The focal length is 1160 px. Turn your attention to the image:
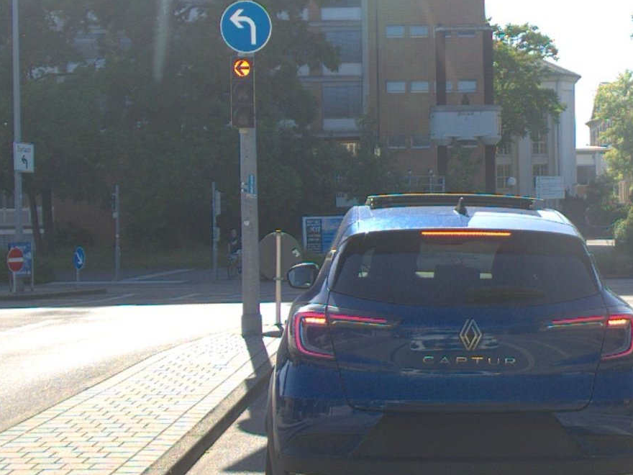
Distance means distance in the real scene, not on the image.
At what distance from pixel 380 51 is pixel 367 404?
75636 mm

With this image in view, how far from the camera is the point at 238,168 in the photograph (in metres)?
62.0

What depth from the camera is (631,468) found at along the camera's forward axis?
479 centimetres

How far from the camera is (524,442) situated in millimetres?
4821

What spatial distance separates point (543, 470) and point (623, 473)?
35 centimetres

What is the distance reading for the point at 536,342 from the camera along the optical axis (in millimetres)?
4819

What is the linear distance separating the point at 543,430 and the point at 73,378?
7.51 m

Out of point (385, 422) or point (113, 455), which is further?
point (113, 455)

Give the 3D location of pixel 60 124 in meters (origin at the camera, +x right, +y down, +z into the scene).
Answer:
(-10.59, -4.49, 49.96)

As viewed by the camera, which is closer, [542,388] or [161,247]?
[542,388]

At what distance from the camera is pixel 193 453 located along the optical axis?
7244 millimetres

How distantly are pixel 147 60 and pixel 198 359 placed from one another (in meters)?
41.1

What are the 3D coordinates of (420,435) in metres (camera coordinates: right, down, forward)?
(0.43, 0.79, 4.84)

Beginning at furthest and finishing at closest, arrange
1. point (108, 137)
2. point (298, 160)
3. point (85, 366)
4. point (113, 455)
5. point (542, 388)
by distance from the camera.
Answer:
point (298, 160), point (108, 137), point (85, 366), point (113, 455), point (542, 388)

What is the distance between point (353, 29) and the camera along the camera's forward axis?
79548 mm

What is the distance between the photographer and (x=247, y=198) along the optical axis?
53.4 metres

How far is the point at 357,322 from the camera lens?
16.1 ft

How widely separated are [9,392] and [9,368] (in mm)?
2135

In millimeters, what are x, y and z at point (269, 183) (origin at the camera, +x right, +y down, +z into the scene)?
(-2139, -2361, 53795)

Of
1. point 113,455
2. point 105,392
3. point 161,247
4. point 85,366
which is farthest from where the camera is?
point 161,247

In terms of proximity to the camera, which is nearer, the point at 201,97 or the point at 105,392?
the point at 105,392

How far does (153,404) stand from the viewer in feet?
28.8

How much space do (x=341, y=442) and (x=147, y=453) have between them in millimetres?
2463
